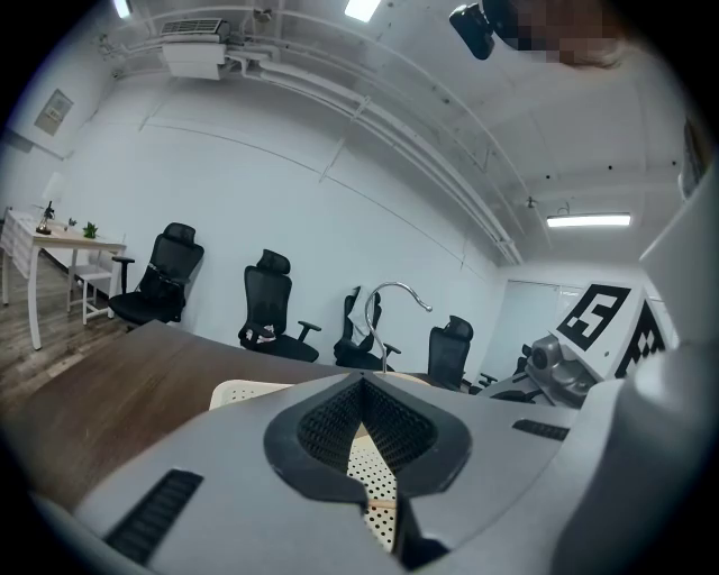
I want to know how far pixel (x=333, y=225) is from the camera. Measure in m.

~1.742m.

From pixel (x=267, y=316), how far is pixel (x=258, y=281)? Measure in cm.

~31.1cm.

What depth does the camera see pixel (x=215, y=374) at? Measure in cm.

~32.0cm.

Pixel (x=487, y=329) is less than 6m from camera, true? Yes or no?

Yes.

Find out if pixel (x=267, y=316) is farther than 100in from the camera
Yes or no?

No.

